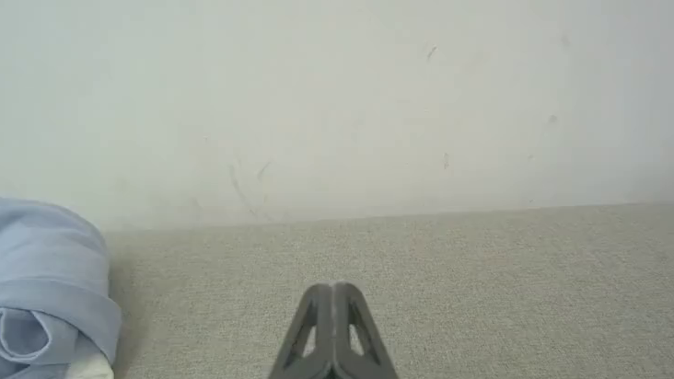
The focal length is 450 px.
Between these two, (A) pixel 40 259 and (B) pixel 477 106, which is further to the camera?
(B) pixel 477 106

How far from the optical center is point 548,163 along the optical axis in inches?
22.92

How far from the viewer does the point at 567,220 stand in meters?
0.415

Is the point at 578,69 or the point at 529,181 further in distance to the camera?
the point at 529,181

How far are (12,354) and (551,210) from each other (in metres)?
0.431

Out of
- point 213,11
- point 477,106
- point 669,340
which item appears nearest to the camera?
point 669,340

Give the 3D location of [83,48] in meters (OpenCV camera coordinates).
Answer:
(-0.271, -0.150, 0.503)

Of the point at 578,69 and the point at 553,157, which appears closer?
the point at 578,69

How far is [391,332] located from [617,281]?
0.572 feet

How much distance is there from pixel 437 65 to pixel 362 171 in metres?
0.154

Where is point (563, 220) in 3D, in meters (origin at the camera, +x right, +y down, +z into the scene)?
(0.208, 0.029, 0.416)

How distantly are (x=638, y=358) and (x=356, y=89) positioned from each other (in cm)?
38.2

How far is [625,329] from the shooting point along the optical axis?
275 mm

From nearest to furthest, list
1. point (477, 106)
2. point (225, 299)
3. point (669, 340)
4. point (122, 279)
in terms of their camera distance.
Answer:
1. point (669, 340)
2. point (225, 299)
3. point (122, 279)
4. point (477, 106)

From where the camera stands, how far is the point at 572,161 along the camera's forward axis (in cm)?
58.1

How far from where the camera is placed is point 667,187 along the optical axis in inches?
23.73

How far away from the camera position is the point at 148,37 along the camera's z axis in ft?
1.638

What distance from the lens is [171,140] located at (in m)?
0.557

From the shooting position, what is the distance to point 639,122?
55.6 centimetres

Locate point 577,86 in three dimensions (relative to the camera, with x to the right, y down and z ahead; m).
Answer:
(0.279, -0.119, 0.534)

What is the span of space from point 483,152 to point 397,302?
32.1 cm

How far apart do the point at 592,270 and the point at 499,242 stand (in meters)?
0.074

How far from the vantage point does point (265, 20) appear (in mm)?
494
